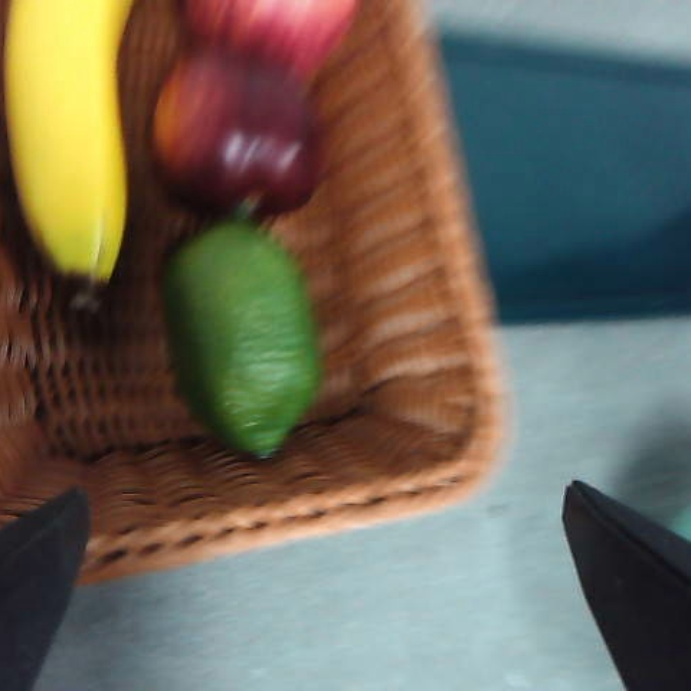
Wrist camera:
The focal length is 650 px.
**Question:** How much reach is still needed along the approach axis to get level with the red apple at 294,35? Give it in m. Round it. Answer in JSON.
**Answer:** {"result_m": 0.17}

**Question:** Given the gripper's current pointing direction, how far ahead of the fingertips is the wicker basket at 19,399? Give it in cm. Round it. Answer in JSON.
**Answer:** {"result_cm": 11}

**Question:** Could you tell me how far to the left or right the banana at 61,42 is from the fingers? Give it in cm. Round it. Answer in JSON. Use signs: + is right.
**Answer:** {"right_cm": -10}

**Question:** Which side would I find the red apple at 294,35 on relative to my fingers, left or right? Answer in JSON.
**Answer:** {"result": "left"}

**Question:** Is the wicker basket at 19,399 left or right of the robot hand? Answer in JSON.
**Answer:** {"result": "left"}

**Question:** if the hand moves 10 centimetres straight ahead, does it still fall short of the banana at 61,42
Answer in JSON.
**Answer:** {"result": true}

